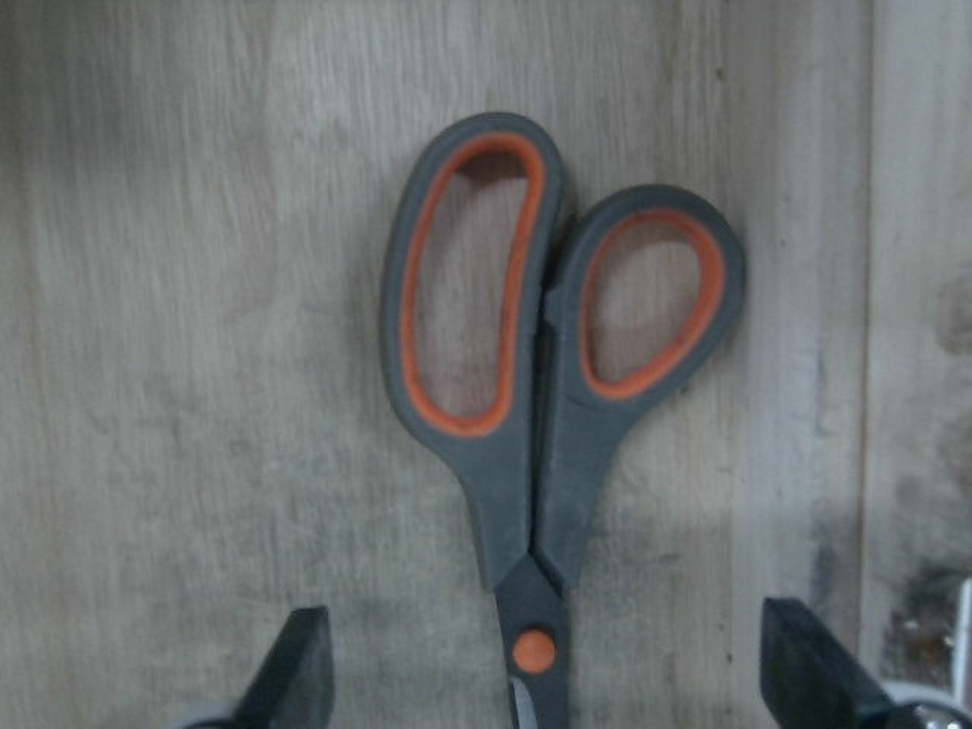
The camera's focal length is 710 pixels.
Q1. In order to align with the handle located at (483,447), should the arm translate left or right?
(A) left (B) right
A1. A

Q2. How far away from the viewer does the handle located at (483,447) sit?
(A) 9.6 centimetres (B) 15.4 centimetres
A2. B

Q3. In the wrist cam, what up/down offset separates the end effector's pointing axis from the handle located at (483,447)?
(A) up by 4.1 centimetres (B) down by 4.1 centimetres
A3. A

